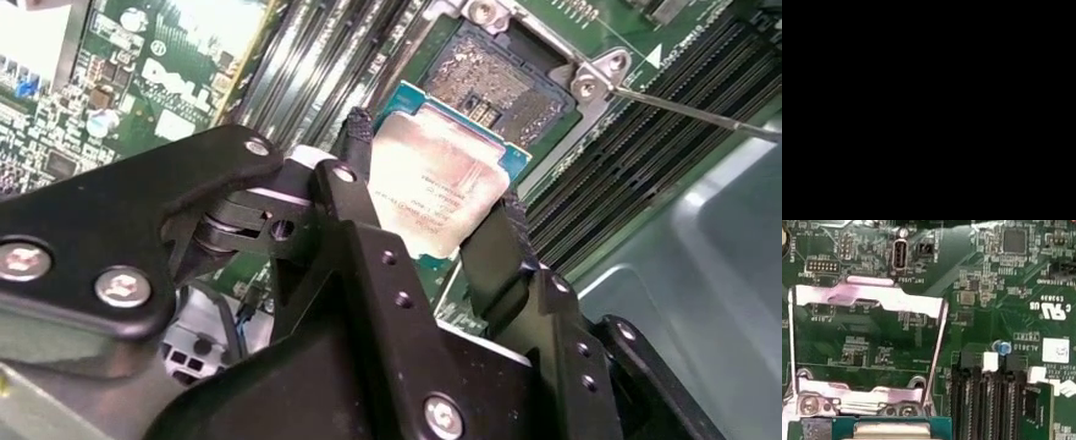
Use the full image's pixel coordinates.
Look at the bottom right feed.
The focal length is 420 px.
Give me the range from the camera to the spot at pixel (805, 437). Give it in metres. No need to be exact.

Roughly 0.19 metres from the viewpoint.

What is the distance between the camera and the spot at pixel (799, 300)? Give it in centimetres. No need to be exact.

19 centimetres, roughly.

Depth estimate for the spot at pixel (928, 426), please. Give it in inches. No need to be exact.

6 inches, roughly.

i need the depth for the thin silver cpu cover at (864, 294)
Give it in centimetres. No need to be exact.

It's roughly 20 centimetres from the lens.

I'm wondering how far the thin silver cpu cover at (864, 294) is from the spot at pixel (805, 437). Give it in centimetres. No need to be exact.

It comes to 7 centimetres.

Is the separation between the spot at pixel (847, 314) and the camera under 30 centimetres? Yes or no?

Yes

